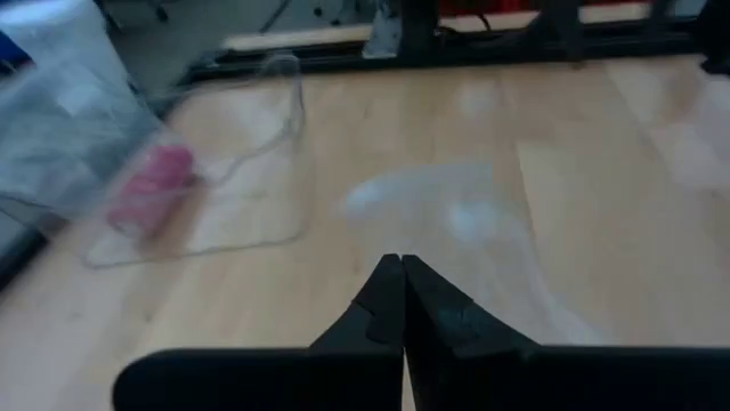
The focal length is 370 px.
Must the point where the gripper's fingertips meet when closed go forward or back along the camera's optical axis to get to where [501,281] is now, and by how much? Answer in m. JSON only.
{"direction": "forward", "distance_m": 0.171}

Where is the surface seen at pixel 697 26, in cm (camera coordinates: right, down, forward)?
(41.2, -22.7, 45.7)

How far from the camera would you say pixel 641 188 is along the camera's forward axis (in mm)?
324

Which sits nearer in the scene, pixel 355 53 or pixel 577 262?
pixel 577 262

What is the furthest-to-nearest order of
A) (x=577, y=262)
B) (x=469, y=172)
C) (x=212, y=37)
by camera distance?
1. (x=212, y=37)
2. (x=469, y=172)
3. (x=577, y=262)

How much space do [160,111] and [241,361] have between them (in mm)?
592

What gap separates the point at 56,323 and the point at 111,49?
2.463m

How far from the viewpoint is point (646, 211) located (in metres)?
0.306

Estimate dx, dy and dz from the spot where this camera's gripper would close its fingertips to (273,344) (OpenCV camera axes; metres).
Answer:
(-0.079, 0.080, 0.161)

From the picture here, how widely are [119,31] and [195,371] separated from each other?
4.407 metres

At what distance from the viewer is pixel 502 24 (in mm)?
573

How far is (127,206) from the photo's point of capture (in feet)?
1.173

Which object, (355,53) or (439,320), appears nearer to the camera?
(439,320)

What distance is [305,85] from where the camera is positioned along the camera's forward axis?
0.547m

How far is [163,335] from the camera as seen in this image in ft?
0.942

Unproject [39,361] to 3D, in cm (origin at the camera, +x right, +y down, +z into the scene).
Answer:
(-25.6, 11.9, 28.6)

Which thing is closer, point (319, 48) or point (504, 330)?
point (504, 330)

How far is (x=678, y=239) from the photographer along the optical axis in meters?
0.284

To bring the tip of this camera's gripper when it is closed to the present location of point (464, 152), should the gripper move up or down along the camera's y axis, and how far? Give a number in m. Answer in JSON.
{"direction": "up", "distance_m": 0.079}

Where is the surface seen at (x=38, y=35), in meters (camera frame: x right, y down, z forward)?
(-1.691, -0.887, 1.881)

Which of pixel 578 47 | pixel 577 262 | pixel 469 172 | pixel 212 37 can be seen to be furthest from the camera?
pixel 212 37

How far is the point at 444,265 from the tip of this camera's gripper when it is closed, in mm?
197

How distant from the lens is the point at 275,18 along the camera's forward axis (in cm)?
301.1

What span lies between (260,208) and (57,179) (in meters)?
0.178

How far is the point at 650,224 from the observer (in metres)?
0.297

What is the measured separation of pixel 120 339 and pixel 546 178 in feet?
1.289

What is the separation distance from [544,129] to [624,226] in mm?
143
